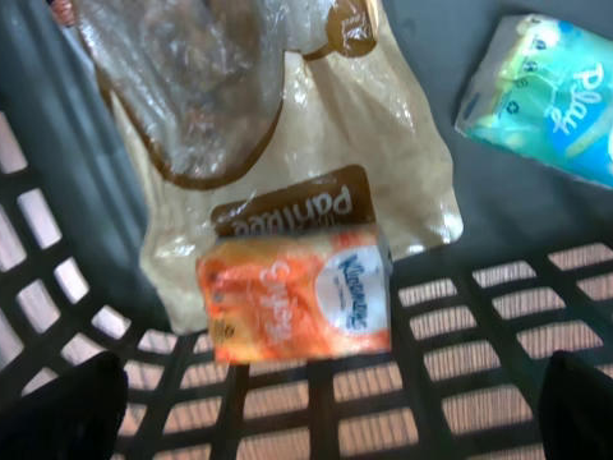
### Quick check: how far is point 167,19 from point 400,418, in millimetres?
176 mm

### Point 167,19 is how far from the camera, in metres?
0.157 m

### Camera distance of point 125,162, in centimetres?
20.1 cm

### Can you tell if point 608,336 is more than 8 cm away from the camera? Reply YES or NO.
YES

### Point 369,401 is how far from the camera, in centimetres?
16.6 cm

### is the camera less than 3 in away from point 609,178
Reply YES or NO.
NO

